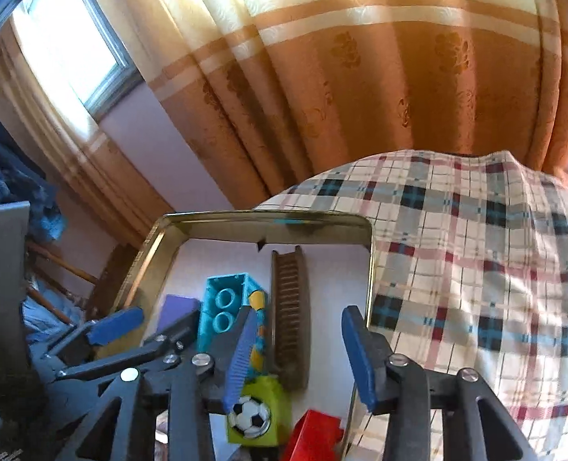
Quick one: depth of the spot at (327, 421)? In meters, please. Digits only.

0.098

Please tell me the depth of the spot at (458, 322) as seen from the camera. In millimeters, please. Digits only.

129

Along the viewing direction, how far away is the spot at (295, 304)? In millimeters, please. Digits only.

157

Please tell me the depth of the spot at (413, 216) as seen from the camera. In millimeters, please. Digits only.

191

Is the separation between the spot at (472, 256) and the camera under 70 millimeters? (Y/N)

N

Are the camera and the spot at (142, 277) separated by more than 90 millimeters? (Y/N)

Y

